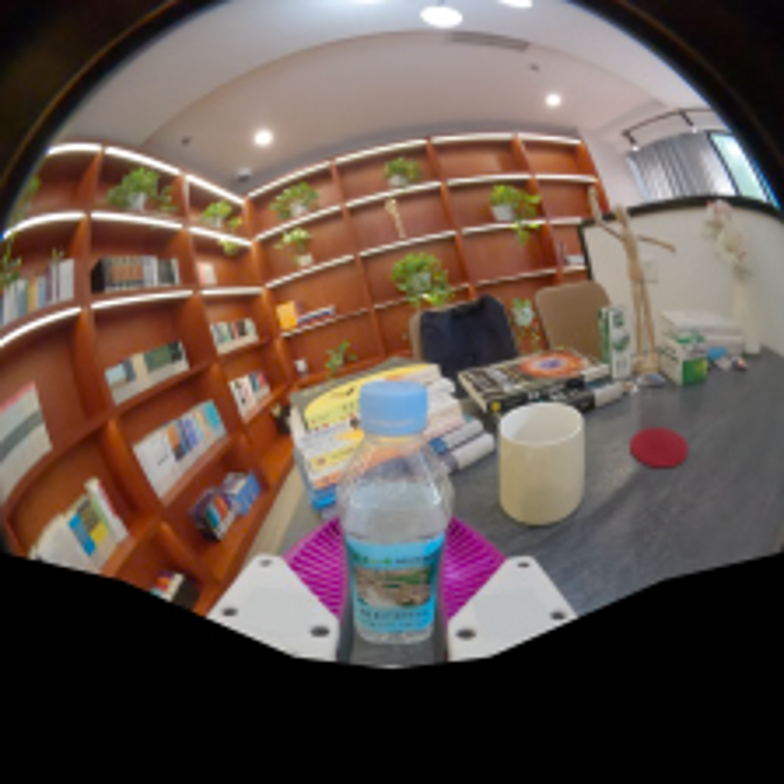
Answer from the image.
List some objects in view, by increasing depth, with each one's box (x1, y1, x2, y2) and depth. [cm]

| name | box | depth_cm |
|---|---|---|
| cream ceramic mug | [497, 402, 584, 525] | 21.4 |
| green and white box | [598, 304, 634, 378] | 42.3 |
| wooden mannequin figure | [588, 186, 676, 374] | 44.1 |
| book | [458, 346, 609, 413] | 45.9 |
| brown chair | [536, 280, 609, 357] | 99.8 |
| green potted plant | [385, 158, 420, 189] | 193.0 |
| green potted plant | [490, 186, 539, 224] | 195.9 |
| white vase | [490, 203, 514, 224] | 199.6 |
| green potted plant | [270, 182, 318, 220] | 201.9 |
| green potted plant | [392, 252, 455, 308] | 216.3 |
| green potted plant | [276, 228, 312, 266] | 218.0 |
| green potted plant | [508, 298, 542, 350] | 230.6 |
| wooden bookshelf | [0, 133, 609, 612] | 236.9 |
| green potted plant | [326, 340, 357, 378] | 250.3 |

